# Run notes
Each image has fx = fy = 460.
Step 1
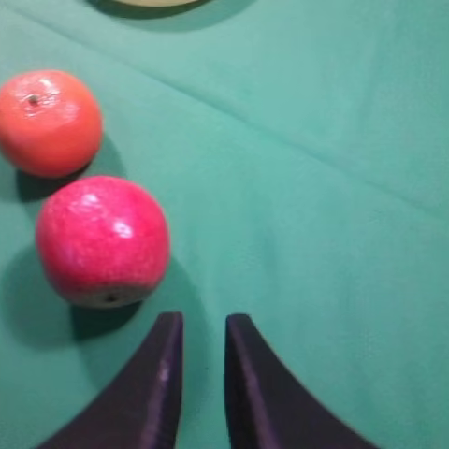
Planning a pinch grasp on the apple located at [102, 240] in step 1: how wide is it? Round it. 3 inches.
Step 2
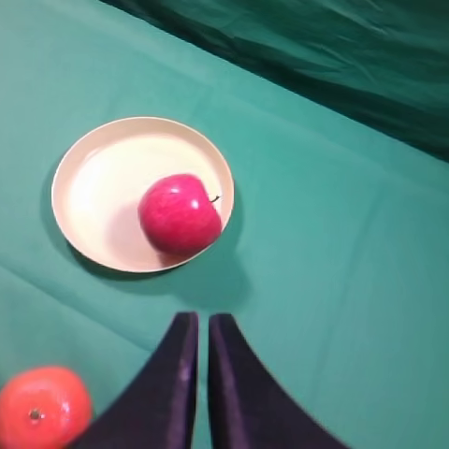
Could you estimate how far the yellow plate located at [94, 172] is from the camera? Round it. 19 inches.
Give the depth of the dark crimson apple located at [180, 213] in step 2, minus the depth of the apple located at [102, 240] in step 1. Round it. 6 inches.
